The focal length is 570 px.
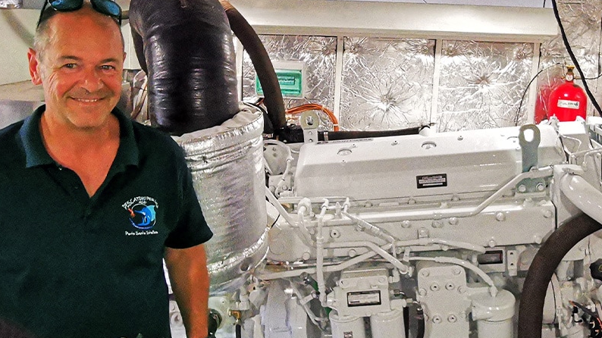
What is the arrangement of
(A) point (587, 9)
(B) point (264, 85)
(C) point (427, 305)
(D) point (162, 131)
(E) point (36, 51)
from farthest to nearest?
(A) point (587, 9) > (B) point (264, 85) > (C) point (427, 305) > (D) point (162, 131) > (E) point (36, 51)

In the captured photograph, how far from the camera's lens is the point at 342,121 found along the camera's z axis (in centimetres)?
490

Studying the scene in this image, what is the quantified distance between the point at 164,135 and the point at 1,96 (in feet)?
7.16

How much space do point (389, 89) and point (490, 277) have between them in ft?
8.77

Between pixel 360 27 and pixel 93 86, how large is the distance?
3222mm

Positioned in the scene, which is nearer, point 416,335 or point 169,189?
point 169,189

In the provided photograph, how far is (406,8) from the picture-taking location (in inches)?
172

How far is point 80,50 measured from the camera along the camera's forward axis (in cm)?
144

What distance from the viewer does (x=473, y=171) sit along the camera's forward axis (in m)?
2.33

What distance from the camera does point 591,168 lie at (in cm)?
227

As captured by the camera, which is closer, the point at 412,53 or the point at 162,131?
the point at 162,131

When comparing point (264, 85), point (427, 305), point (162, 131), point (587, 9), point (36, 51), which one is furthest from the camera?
point (587, 9)

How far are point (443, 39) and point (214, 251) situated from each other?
133 inches

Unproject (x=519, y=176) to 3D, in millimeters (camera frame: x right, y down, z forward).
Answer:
(880, 30, 2235)

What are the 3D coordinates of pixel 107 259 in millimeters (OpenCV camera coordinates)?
(-472, 221, 1493)

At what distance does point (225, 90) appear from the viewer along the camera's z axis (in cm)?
184

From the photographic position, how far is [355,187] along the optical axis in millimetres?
2396

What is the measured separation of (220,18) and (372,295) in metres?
1.21

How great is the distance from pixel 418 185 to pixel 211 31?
1.07 metres

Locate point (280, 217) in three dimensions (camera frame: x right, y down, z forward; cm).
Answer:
(-7, 19, 234)

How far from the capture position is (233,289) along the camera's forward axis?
2135mm

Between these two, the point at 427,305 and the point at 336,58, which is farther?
the point at 336,58

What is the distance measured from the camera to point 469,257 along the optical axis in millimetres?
2322
